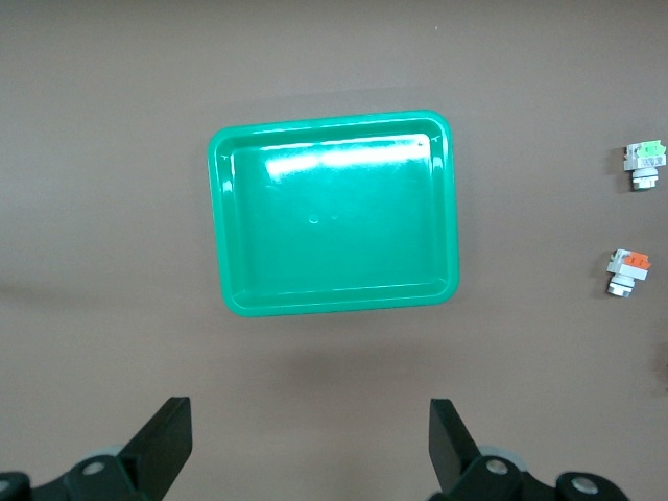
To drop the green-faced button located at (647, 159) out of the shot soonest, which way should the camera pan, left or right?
Left.
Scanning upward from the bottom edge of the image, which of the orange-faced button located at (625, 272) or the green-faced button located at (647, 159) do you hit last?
The green-faced button.
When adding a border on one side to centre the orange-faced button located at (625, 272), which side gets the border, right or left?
Right.
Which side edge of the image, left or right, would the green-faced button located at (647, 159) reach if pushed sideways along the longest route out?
Left.
